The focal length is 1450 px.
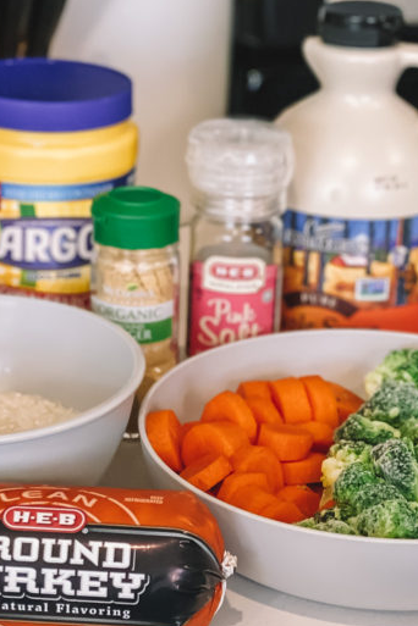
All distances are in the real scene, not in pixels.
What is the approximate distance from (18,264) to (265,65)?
1.60 ft

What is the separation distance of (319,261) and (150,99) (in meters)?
0.33

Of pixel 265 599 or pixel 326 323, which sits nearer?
pixel 265 599

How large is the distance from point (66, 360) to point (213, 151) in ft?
0.53

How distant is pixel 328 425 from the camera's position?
82 centimetres

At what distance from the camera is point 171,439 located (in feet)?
2.55

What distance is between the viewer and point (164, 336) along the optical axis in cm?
89

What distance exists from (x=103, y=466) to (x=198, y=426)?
57 mm

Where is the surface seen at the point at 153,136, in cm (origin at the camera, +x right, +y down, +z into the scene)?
(-5, -15, 121)

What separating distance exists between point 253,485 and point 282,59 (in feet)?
2.15

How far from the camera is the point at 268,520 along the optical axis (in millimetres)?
699

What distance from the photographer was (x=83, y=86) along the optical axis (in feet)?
3.17

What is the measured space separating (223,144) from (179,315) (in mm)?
118

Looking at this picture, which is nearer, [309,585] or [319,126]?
[309,585]

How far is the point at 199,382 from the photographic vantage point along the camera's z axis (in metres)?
0.86

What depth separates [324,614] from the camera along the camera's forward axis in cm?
73

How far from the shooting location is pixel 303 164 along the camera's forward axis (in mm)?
934

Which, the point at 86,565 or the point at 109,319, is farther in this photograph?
the point at 109,319

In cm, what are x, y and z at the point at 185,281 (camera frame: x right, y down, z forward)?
(-2, -2, 112)

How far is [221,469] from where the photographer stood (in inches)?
29.9

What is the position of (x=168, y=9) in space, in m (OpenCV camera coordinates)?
(-0.03, -0.25, 1.18)
